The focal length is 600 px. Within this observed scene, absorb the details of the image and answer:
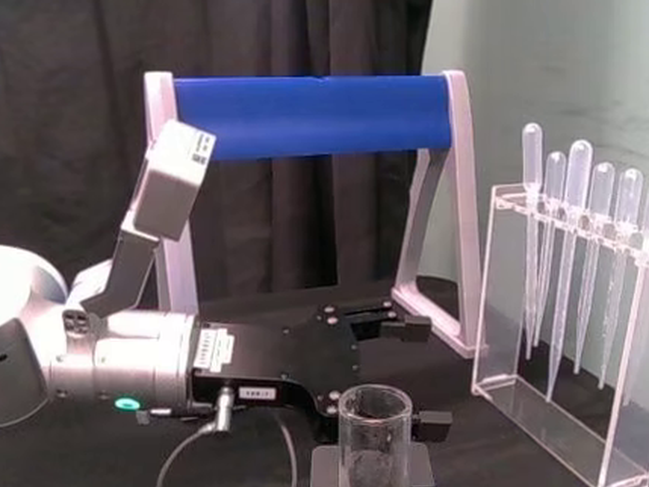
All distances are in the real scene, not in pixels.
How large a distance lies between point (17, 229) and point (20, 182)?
95 millimetres

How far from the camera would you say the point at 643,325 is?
374 mm

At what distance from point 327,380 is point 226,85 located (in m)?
0.275

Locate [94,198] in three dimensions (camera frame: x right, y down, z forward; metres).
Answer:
(-0.448, -0.087, 1.168)

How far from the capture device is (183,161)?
0.262 meters

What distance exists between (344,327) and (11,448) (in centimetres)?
29.6

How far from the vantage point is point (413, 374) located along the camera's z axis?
0.575 m

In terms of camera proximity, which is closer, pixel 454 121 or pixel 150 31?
pixel 454 121

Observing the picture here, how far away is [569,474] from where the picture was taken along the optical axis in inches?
17.10

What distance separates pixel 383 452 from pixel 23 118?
1159 mm

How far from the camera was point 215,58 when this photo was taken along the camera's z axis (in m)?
1.084

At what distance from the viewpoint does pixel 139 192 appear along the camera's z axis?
0.268 metres

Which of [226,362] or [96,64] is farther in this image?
[96,64]

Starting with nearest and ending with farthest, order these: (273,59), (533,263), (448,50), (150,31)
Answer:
(533,263), (273,59), (150,31), (448,50)

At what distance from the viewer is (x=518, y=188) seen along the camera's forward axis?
1.602 ft

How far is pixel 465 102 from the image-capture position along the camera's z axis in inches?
22.98

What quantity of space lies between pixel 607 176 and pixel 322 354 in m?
0.227

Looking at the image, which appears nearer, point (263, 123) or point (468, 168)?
point (263, 123)

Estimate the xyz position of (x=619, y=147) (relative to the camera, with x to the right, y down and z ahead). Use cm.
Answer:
(43.2, -14.1, 86.5)

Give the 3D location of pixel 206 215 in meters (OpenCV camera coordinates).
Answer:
(-0.222, -0.052, 1.127)

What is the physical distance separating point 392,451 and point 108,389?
23.6 centimetres

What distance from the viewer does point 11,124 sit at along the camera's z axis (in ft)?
3.636

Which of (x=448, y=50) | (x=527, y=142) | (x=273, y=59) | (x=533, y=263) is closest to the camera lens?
(x=527, y=142)
